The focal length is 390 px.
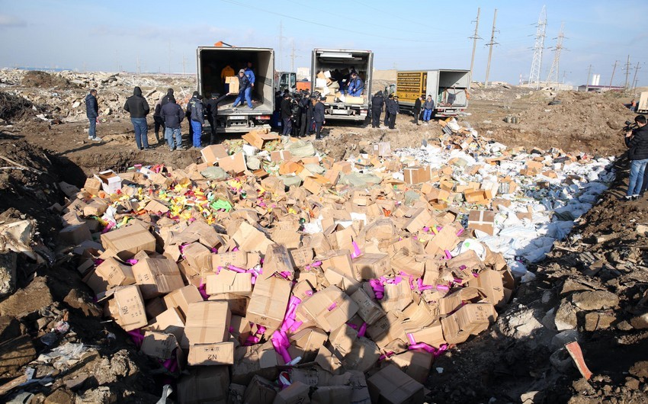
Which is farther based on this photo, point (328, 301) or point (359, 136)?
point (359, 136)

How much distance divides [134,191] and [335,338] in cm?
468

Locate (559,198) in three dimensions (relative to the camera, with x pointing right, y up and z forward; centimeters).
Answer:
(528, 8, 879)

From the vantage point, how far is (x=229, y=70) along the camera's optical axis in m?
11.3

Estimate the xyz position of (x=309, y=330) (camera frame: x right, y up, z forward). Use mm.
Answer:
(-148, -1348, 4105)

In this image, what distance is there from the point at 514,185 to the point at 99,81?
914 inches

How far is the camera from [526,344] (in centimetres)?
365

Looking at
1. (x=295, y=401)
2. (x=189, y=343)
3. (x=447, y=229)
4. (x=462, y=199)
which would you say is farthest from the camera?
(x=462, y=199)

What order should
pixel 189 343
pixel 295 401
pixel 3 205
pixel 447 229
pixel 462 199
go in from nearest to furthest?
pixel 295 401, pixel 189 343, pixel 3 205, pixel 447 229, pixel 462 199

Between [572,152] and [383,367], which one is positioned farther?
[572,152]

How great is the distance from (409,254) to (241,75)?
283 inches

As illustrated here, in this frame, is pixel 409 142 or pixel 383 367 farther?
pixel 409 142

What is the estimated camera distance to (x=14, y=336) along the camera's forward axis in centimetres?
276

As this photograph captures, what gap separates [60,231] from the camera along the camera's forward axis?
4973 millimetres

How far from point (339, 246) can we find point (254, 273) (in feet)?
4.86

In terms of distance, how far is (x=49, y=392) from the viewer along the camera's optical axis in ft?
7.95

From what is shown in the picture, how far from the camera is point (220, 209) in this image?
6824mm

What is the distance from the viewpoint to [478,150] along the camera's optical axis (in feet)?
43.8

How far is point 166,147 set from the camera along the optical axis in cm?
938

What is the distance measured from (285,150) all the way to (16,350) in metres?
7.11

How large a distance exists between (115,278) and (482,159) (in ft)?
36.8

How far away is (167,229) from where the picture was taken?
18.2 ft

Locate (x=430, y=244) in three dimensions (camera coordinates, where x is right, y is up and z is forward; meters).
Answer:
(1.66, -0.66, 6.11)
